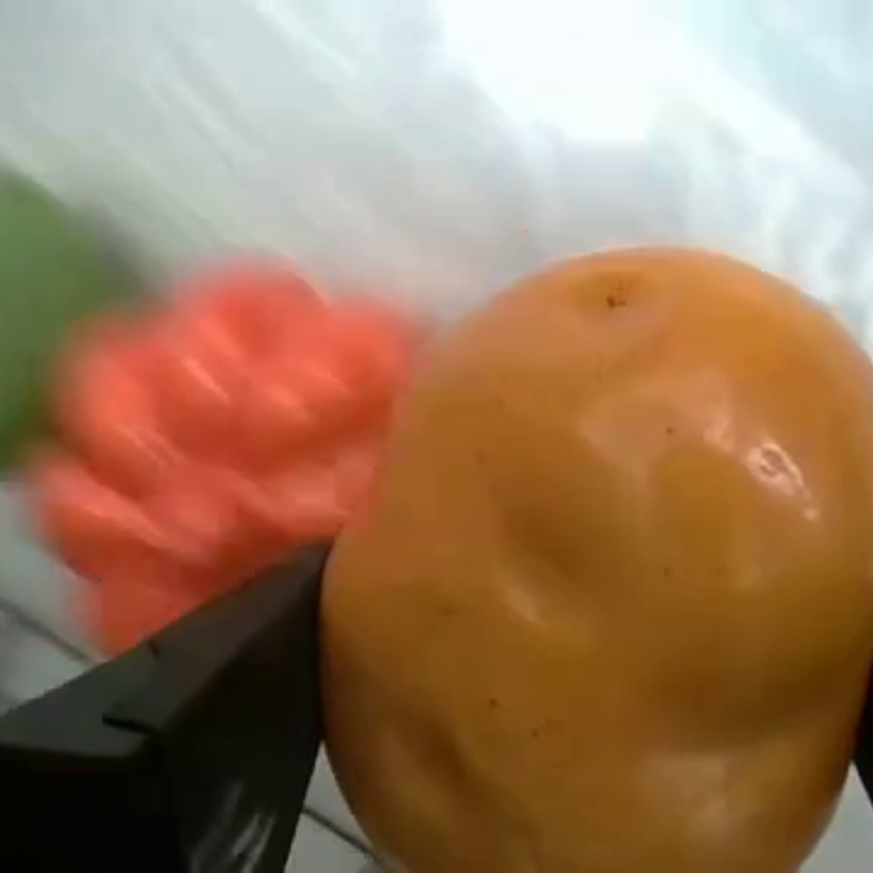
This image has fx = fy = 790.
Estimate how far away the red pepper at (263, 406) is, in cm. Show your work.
Physical span ≈ 7.6 cm
Endpoints: (43, 529), (411, 324)
Apparent span = √((411 − 43)² + (529 − 324)²) = 421 px
Distance from the camera = focal length × physical span ÷ apparent span = 790 × 7.6 ÷ 421 = 14.3 cm
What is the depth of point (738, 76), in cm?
16.2
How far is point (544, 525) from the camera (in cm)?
7.3
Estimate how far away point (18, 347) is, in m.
0.15
